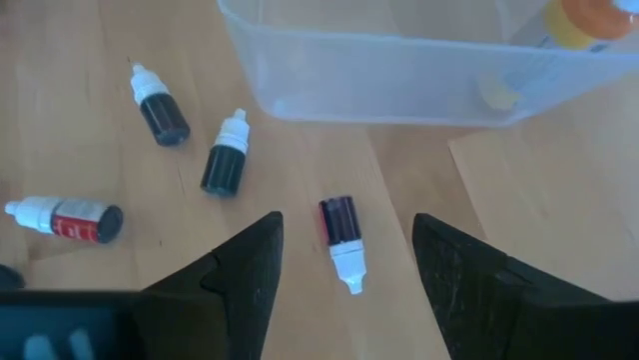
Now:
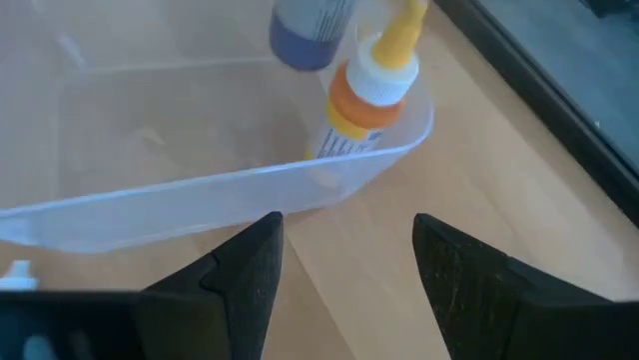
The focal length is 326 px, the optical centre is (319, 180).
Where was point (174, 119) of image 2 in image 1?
[358, 21]
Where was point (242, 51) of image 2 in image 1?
out of view
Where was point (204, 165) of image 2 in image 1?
hidden
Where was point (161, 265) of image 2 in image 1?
[341, 145]
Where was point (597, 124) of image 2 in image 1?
out of view
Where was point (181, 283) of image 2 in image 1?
on the gripper
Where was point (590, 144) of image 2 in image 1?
out of view
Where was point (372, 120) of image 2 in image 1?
[607, 27]
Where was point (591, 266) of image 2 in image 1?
out of view
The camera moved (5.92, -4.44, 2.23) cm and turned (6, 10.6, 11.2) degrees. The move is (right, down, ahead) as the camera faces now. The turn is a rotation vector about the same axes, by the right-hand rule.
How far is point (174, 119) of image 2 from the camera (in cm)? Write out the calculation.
Same point in image 1: (358, 21)
Lens distortion: small
Corrected for the turn = (358, 21) rotated by (-6, -10.6, -11.2) degrees = (270, 62)
Shift in x = 270 − 174 = 96 px
Pixels from centre = 270 − 319 = -49 px
Depth = (focal length × move right − pixels from centre × move ahead) / shift = (326 × 5.92 − (-49) × 2.23) / 96 = (1929.92 − (-109.27)) / 96 = 2039.19 / 96 = 21.2 cm
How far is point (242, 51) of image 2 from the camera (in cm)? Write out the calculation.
Same point in image 1: out of view, so can't triangulate
Depth ≈ 24.2 cm
